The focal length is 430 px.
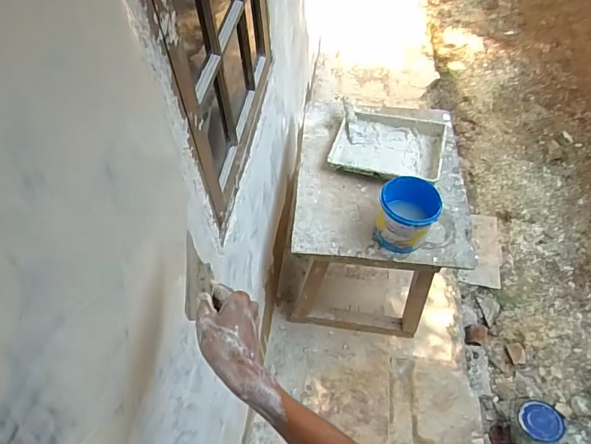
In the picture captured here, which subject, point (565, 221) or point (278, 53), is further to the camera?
point (565, 221)

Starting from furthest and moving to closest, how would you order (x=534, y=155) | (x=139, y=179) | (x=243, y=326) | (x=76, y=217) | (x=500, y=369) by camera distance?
(x=534, y=155) > (x=500, y=369) > (x=139, y=179) > (x=243, y=326) > (x=76, y=217)

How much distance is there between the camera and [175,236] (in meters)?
0.648

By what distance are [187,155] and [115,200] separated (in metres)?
0.232

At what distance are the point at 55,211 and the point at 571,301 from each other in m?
2.114

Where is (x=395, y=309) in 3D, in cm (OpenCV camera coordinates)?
(39.7, 34.3, 166.6)

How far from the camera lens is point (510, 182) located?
2278 mm

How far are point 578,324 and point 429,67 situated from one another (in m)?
1.736

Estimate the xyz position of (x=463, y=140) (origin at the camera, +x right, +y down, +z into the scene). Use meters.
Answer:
(1.011, -0.487, 2.511)

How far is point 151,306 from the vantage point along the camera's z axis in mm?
602

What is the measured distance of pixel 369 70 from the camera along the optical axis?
105.26 inches

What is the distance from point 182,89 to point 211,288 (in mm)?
321

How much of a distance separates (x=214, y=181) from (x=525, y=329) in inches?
61.68

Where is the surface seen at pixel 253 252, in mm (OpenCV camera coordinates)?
(-114, 84, 1213)

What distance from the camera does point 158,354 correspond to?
64.0 cm

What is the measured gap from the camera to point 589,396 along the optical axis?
63.88 inches

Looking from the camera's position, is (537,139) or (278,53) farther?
(537,139)

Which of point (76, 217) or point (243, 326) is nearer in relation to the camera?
point (76, 217)

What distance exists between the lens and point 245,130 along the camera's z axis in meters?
1.065

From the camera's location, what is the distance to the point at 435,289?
1740 millimetres

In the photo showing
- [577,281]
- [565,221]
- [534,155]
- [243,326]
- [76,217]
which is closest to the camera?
[76,217]

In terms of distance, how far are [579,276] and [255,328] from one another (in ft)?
6.670

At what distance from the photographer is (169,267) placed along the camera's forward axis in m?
0.636
